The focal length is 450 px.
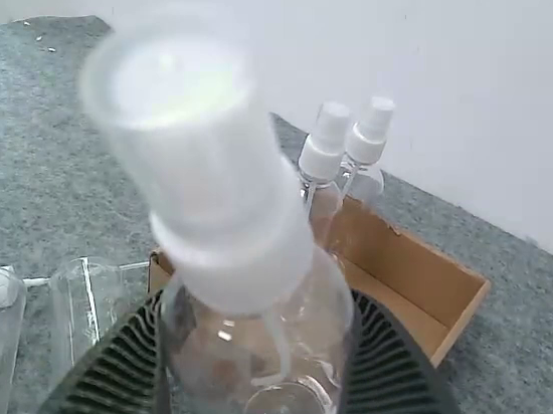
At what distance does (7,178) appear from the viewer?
1.176ft

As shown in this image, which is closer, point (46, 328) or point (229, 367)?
point (229, 367)

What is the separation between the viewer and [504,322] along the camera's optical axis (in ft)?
1.137

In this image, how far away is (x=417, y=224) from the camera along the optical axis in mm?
423

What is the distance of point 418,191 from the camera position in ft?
1.534

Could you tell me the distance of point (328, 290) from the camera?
10.3 centimetres

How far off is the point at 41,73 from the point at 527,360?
536mm

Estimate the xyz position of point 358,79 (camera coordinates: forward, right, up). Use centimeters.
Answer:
(46.5, 8.4, 13.1)

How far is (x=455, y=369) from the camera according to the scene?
305 millimetres

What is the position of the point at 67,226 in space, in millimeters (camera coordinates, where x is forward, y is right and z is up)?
(333, -153, -14)

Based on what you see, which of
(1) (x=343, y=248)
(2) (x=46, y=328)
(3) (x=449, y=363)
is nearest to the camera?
(2) (x=46, y=328)

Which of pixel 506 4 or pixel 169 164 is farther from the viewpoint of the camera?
pixel 506 4

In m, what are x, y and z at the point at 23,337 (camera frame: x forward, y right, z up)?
(0.260, -0.144, -0.074)

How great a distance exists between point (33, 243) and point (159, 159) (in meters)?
0.297

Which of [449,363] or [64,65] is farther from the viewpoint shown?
[64,65]

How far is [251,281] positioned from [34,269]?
266 mm

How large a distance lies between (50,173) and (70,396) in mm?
335

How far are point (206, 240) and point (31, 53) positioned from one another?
22.39 inches

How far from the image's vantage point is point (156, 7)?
22.66 inches

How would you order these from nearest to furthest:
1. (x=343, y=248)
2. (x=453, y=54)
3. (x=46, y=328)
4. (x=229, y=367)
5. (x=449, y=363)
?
(x=229, y=367)
(x=46, y=328)
(x=449, y=363)
(x=343, y=248)
(x=453, y=54)

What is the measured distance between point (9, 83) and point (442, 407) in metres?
0.524

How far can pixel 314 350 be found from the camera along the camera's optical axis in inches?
3.90

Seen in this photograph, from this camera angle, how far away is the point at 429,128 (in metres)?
0.445
